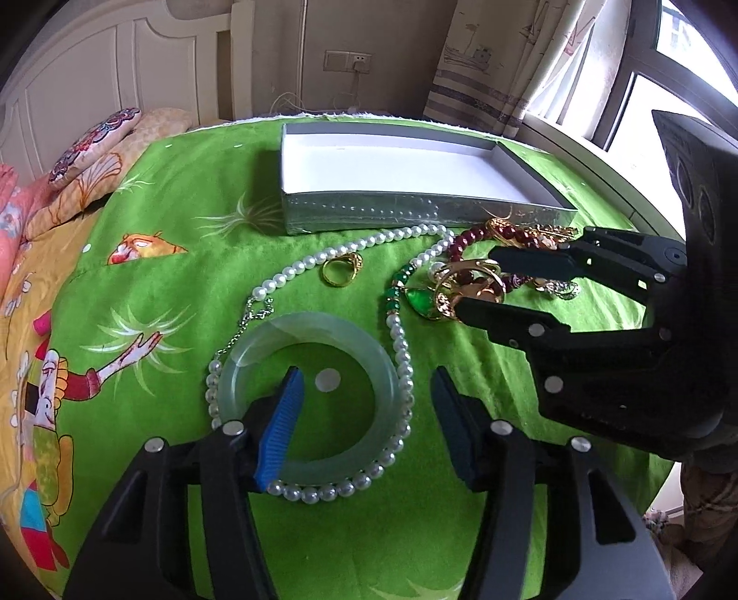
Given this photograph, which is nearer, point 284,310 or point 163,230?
point 284,310

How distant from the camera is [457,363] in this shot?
0.466 ft

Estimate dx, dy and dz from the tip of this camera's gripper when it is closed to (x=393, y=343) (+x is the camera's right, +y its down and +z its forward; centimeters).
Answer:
(1.3, -1.5, 1.1)

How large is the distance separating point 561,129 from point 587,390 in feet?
2.614

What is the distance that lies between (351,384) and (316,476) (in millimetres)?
46

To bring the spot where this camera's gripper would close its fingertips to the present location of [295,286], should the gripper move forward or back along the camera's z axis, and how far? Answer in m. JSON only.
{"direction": "forward", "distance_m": 0.029}

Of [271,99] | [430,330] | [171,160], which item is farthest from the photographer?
[271,99]

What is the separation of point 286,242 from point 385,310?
0.081m

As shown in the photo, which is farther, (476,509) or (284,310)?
(284,310)

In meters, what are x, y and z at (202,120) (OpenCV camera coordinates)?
(-0.596, -0.660, 0.736)

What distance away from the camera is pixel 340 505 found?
0.309 ft

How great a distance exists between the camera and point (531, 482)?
0.167 feet

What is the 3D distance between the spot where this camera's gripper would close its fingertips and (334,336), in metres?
0.025

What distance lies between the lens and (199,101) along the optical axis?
0.675 metres

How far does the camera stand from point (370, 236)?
0.186 metres

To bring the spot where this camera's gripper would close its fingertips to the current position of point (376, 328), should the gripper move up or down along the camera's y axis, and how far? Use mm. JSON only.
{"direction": "up", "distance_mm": 22}

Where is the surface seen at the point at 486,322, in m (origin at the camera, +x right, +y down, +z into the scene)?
(0.056, 0.009, 0.126)

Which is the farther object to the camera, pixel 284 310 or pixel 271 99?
pixel 271 99

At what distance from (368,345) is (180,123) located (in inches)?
38.66

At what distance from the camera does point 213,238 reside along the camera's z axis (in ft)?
0.571

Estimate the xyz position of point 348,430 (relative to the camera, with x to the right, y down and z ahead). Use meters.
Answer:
(-0.009, 0.055, 0.116)

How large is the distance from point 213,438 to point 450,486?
0.098 meters

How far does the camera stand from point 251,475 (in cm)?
6.1

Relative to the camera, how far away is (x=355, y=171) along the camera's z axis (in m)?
0.251

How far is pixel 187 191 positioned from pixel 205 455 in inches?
9.56

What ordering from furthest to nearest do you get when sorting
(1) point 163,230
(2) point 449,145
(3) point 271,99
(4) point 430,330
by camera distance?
(3) point 271,99, (2) point 449,145, (1) point 163,230, (4) point 430,330

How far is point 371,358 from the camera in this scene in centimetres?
12.9
